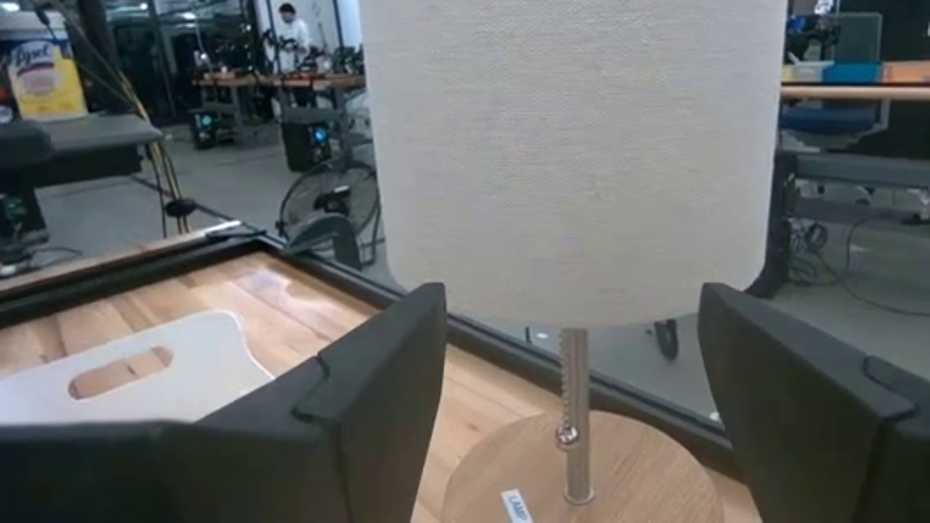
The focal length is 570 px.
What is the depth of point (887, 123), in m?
2.126
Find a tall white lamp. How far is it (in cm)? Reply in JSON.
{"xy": [571, 100], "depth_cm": 17.8}
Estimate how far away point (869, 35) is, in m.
2.350
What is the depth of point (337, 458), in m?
0.056
